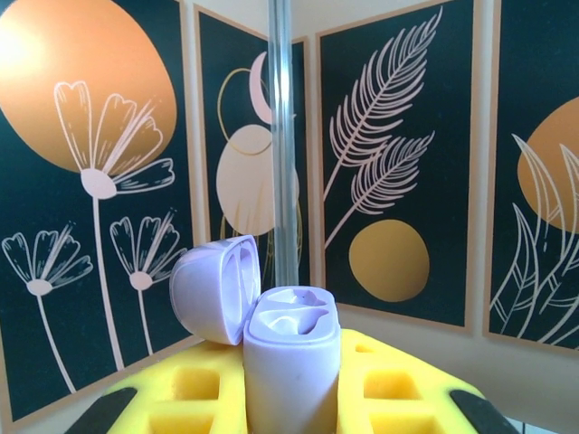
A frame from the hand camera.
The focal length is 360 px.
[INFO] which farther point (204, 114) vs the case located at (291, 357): point (204, 114)
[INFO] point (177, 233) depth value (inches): 26
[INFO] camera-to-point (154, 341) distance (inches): 24
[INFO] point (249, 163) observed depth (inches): 31
